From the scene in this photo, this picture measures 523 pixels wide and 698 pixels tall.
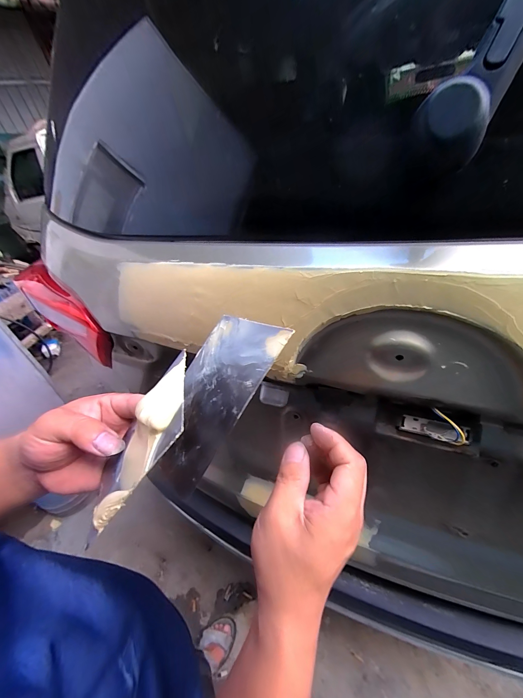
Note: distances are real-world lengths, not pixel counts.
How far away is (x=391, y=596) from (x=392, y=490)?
0.280 m

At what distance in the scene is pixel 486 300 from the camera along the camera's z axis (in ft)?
0.631

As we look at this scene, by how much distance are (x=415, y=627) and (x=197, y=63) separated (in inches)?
46.70

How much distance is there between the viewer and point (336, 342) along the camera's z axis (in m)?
0.258

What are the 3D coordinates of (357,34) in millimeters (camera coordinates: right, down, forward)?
(181, -566, 569)

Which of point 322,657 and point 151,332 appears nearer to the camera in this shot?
point 151,332

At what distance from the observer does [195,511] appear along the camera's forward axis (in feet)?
2.057

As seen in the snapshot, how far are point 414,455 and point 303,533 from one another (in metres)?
0.214

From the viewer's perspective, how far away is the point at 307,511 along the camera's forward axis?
18.2 cm

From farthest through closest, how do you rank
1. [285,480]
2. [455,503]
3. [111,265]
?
[111,265] > [455,503] > [285,480]

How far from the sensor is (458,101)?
164 millimetres

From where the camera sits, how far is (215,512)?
1.951ft

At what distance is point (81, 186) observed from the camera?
3.335ft

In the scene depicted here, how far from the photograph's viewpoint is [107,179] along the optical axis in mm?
978

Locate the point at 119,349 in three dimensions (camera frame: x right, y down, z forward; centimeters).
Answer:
(-22.1, 0.8, 45.6)

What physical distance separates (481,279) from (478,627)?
22.85 inches

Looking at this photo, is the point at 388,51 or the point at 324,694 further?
the point at 324,694

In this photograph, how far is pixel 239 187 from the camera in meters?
1.068

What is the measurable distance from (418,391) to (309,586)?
17.2cm

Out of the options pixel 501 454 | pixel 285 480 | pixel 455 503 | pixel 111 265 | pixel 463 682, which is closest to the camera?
pixel 285 480

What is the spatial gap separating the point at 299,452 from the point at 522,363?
17.4 cm

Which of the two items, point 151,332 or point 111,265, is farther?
point 111,265

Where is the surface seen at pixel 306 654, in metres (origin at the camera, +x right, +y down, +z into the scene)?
(0.029, 0.194, 0.156)
